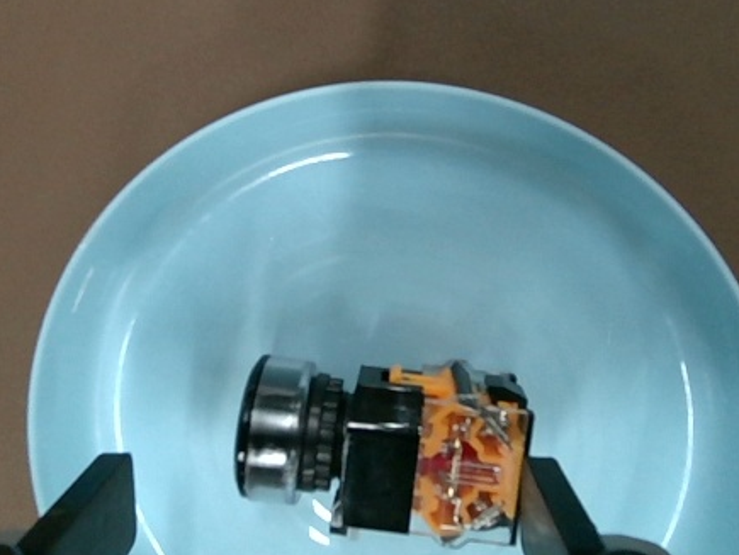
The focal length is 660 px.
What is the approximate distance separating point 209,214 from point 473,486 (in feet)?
0.300

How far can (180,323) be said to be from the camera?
0.176 meters

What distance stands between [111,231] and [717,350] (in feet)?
0.497

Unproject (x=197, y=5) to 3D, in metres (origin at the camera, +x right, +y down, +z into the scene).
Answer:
(-0.045, -0.072, 0.170)

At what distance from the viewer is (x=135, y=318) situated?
17.6 cm

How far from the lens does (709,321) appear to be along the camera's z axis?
0.156m

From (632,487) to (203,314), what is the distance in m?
0.120

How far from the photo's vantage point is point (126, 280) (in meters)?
0.172

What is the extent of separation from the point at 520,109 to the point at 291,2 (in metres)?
0.067

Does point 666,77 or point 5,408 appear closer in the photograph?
point 666,77

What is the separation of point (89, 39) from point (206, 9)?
1.34 inches

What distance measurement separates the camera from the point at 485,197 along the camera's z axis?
0.161 meters

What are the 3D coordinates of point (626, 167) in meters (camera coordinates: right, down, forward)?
(0.058, -0.025, 0.148)

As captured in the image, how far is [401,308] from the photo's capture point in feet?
0.556

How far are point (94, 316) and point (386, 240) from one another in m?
0.080

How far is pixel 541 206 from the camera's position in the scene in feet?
0.526

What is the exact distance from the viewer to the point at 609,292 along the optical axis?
16.2 centimetres

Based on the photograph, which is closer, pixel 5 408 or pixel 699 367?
pixel 699 367

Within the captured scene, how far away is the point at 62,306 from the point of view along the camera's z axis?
168mm

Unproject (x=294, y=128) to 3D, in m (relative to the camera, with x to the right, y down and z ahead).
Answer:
(-0.018, -0.036, 0.158)
